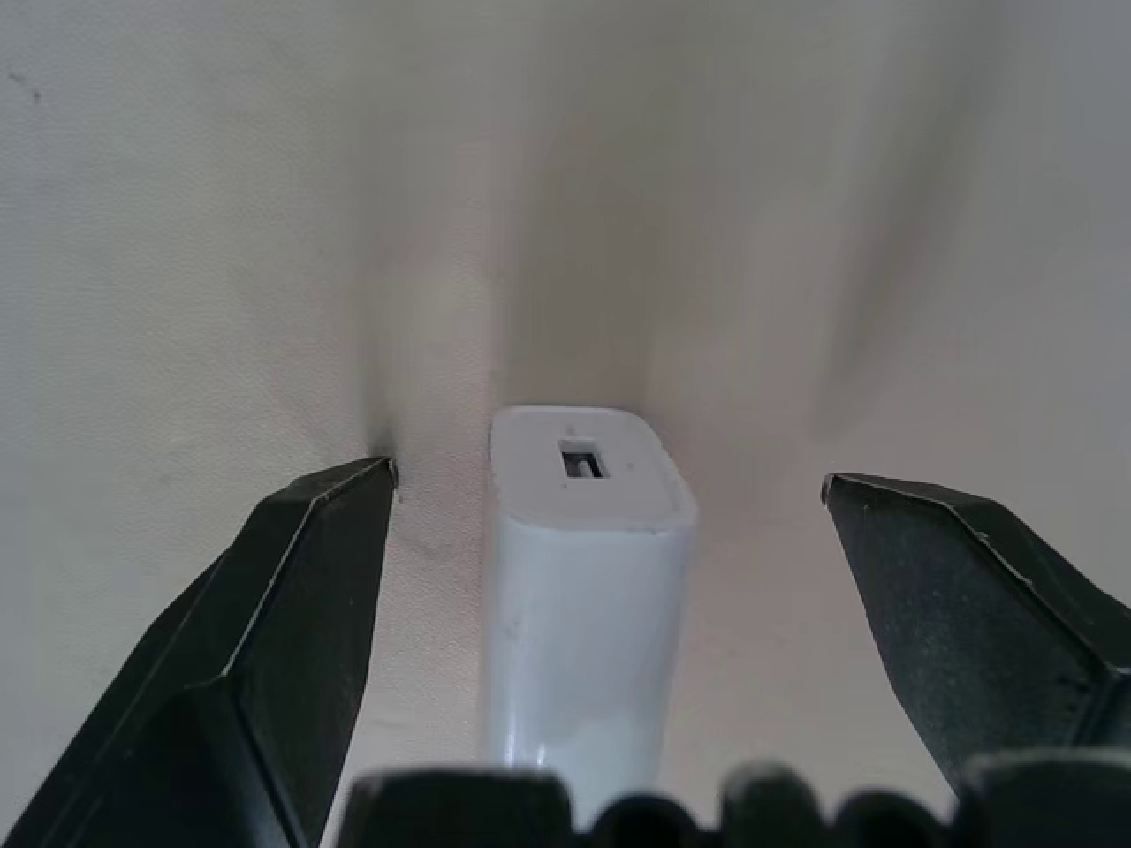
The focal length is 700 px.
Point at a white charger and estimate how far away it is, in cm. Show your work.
Position in the image: (591, 537)
Edge pixels: (488, 614), (679, 618)
Apparent size = √((679 - 488)² + (618 - 614)²) = 191 px
Real size ≈ 2.3 cm
Depth = focal length · real size / apparent size = 700 · 2.3 / 191 = 8.4 cm
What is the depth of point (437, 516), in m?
0.111
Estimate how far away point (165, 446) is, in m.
0.101
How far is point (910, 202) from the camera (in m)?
0.100
